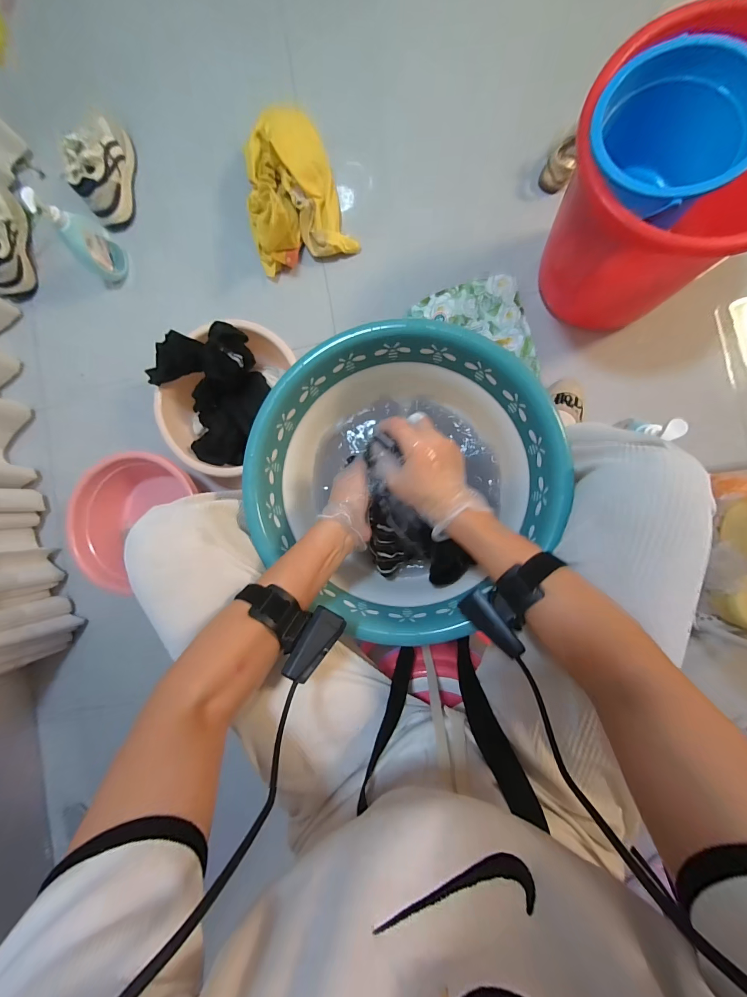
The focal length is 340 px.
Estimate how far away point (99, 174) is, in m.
0.830
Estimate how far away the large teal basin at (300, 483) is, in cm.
46.6
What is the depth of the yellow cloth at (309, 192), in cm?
78.7
